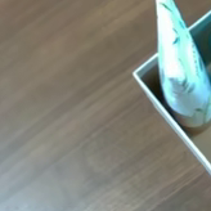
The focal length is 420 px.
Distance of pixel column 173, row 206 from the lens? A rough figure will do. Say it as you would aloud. Forty-four centimetres
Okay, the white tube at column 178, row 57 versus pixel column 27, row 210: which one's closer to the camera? The white tube at column 178, row 57
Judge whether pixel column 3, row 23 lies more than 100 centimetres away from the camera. No
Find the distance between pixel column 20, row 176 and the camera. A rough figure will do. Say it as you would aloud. Fifty-one centimetres
